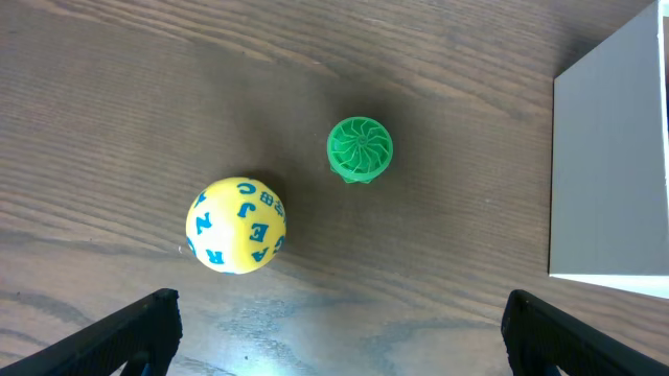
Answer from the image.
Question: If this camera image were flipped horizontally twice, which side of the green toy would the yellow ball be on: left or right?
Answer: left

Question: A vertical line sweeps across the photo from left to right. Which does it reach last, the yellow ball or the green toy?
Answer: the green toy

